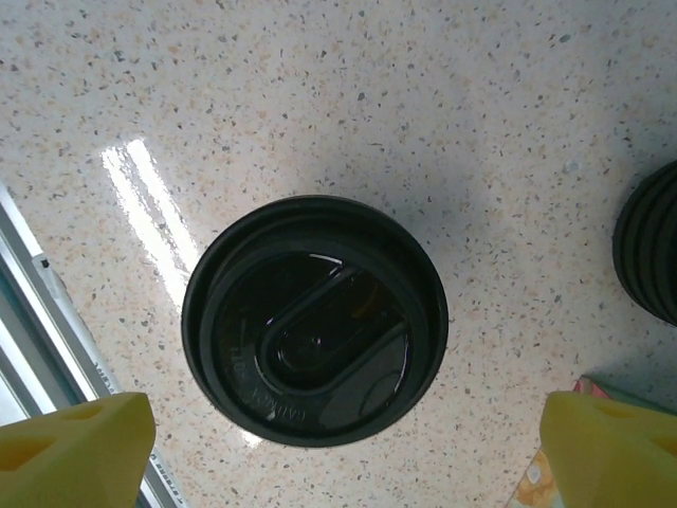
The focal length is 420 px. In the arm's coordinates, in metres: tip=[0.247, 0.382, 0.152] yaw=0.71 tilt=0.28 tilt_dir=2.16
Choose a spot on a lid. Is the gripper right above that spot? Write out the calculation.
Lid: at (314, 334)
Spot straight below the gripper: (341, 347)
Error right in the image ~ -0.007 m
Error up in the image ~ 0.004 m
Image right, in the arm's axes = (cos(yaw), sin(yaw)) = (cos(0.71), sin(0.71)) = (0.758, 0.652)
Image up, in the arm's axes = (-sin(yaw), cos(yaw)) = (-0.652, 0.758)
Move = error right * image right + error up * image up = -0.007 * (0.758, 0.652) + 0.004 * (-0.652, 0.758) = (-0.008, -0.002) m
Goal = tip + move = (0.247, 0.382) + (-0.008, -0.002) = (0.239, 0.380) m
Length of the move = sqrt((-0.008)**2 + (-0.002)**2) = 0.008 m
Lined up (within 0.02 m)? 0.008 < 0.02, so yes
